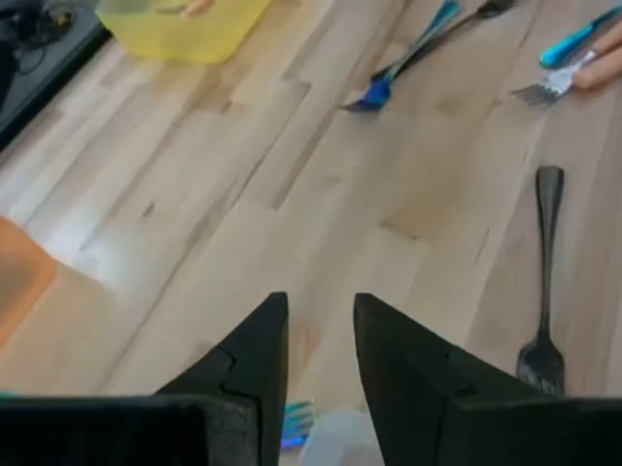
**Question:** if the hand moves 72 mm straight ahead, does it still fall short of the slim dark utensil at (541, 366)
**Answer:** Yes

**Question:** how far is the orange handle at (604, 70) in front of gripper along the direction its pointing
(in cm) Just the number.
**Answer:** 28.0

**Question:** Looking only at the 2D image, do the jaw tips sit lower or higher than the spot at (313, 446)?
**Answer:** Higher

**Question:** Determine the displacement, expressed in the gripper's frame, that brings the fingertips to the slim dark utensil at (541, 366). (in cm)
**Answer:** right: 14.7, down: 10.7, forward: 11.7

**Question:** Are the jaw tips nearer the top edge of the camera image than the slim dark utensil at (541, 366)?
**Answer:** Yes

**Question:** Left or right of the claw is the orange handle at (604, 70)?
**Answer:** right

